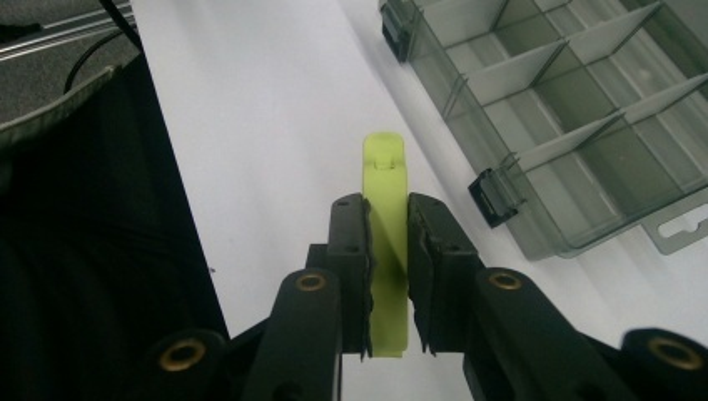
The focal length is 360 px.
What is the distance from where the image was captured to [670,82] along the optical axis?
0.220m

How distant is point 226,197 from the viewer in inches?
7.99

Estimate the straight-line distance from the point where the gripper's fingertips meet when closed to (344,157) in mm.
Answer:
106

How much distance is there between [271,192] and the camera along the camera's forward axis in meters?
0.205

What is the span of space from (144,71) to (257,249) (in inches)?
10.70

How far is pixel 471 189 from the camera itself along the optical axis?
202mm

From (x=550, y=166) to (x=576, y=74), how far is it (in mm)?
51

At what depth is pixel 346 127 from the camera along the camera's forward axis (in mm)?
219

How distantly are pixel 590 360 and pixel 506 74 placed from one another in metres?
0.179

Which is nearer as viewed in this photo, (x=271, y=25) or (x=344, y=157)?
(x=344, y=157)

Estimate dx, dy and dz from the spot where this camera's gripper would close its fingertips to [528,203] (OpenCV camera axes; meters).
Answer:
(0.072, -0.008, 0.055)

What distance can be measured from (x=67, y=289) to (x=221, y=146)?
0.118 metres

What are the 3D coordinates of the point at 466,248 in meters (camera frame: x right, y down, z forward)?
(0.023, 0.009, 0.073)

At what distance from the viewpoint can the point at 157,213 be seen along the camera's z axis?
0.952 ft

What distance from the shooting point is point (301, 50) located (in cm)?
23.6

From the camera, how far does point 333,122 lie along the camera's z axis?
219 mm

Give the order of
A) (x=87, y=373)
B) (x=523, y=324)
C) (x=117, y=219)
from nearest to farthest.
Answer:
(x=523, y=324) → (x=87, y=373) → (x=117, y=219)

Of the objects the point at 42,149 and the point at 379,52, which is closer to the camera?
the point at 379,52

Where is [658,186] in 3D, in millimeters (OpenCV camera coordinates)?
(147, -7, 173)

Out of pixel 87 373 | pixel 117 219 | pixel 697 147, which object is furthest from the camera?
pixel 117 219

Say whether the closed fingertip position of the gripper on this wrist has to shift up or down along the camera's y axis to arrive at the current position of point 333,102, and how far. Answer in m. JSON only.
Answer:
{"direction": "up", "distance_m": 0.069}

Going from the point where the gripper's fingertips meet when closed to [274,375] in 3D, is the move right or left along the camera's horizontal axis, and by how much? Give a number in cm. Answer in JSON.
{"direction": "left", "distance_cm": 2.0}

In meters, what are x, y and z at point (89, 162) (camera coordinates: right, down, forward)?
(-0.219, -0.032, 0.299)

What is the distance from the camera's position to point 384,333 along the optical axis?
0.292 ft

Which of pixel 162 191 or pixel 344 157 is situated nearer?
pixel 344 157

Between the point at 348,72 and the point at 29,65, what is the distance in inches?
48.32

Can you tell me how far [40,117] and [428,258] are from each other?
322 millimetres
